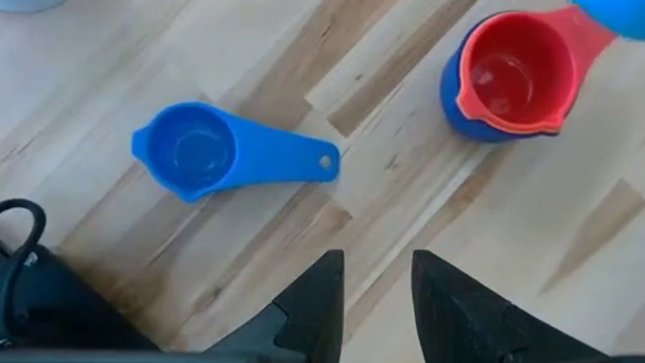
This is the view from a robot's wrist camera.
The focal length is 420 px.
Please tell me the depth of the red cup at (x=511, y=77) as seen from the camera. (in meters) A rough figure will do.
0.31 meters

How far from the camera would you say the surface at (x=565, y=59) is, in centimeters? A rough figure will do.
27 centimeters

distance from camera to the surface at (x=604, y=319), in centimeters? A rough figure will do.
31 centimeters

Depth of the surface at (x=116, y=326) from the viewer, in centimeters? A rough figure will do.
28 centimeters

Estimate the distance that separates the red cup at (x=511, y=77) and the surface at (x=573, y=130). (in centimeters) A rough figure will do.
7 centimeters

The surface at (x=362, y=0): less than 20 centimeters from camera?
No

